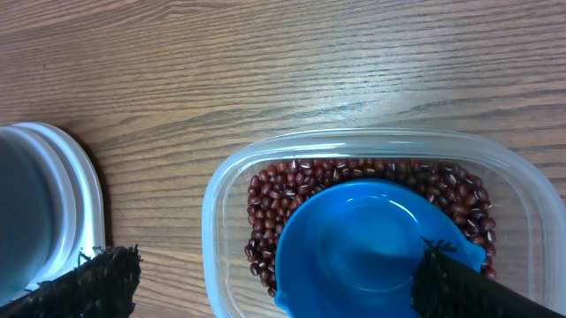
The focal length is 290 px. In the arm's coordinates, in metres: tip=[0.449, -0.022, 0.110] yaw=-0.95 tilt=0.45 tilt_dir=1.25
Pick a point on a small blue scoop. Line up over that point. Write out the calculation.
Small blue scoop: pixel (350, 248)
Spot straight below the gripper: (307, 222)
Offset right in the picture ≈ 0.021 m
Offset up in the picture ≈ -0.016 m
Picture right, in the arm's axes = (cos(yaw), sin(yaw)) = (cos(-0.95), sin(-0.95)) = (0.582, -0.813)
Picture up, in the arm's axes = (-sin(yaw), cos(yaw)) = (0.813, 0.582)
Move = offset right × picture right + offset up × picture up = 0.021 × (0.582, -0.813) + (-0.016) × (0.813, 0.582) = (-0.001, -0.026) m
Target = tip + move = (0.449, -0.022) + (-0.001, -0.026) = (0.448, -0.048) m
Length of the move = √((-0.001)² + (-0.026)²) = 0.026 m
Lined up already (within 0.02 m)? 0.026 ≥ 0.02, so no
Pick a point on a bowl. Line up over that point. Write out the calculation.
Bowl: pixel (519, 219)
Spot straight below the gripper: (307, 222)
Offset right in the picture ≈ 0.117 m
Offset up in the picture ≈ -0.007 m
Picture right, in the arm's axes = (cos(yaw), sin(yaw)) = (cos(-0.95), sin(-0.95)) = (0.582, -0.813)
Picture up, in the arm's axes = (-sin(yaw), cos(yaw)) = (0.813, 0.582)
Move = offset right × picture right + offset up × picture up = 0.117 × (0.582, -0.813) + (-0.007) × (0.813, 0.582) = (0.062, -0.099) m
Target = tip + move = (0.449, -0.022) + (0.062, -0.099) = (0.511, -0.121) m
Length of the move = √(0.062² + (-0.099)²) = 0.117 m
Lined up already (within 0.02 m)? 0.117 ≥ 0.02, so no
